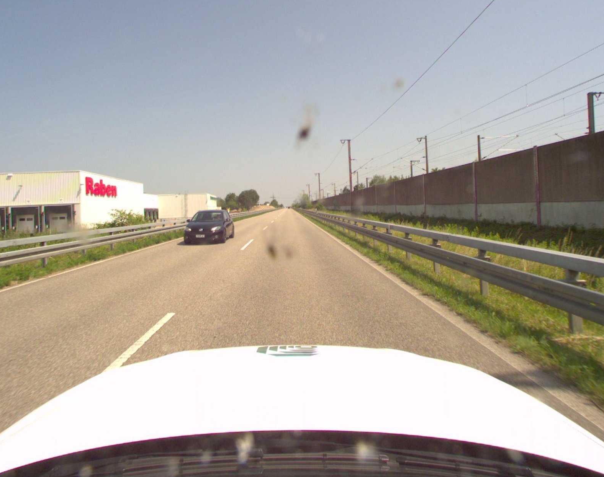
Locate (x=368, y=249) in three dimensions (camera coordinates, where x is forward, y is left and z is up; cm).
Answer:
(1183, -205, -31)

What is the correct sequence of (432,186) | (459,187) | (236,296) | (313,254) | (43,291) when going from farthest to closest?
(432,186), (459,187), (313,254), (43,291), (236,296)

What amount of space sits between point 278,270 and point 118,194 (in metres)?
56.7

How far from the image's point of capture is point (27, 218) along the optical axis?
146 feet

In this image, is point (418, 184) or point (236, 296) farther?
point (418, 184)

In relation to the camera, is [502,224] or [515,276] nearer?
[515,276]

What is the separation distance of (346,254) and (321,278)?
417cm

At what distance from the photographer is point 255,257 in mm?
11273

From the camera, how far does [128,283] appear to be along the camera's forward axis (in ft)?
25.4

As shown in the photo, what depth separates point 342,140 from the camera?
59209mm

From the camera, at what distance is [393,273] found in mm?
8518

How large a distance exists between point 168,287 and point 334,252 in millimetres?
6430

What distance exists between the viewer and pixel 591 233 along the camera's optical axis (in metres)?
12.5

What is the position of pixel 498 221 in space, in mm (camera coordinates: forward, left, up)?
(18291, -9354, 871)

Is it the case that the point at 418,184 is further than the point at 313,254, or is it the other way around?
the point at 418,184

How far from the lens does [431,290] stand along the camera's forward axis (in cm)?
648

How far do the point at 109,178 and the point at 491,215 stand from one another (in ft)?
172

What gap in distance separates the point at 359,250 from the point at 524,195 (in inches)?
346

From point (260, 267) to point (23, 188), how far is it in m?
48.6

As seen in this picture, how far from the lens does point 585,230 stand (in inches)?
515

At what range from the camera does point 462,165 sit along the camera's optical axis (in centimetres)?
2164

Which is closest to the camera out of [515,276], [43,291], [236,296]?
[515,276]

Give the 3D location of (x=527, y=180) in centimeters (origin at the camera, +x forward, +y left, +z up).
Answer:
(1596, -943, 244)
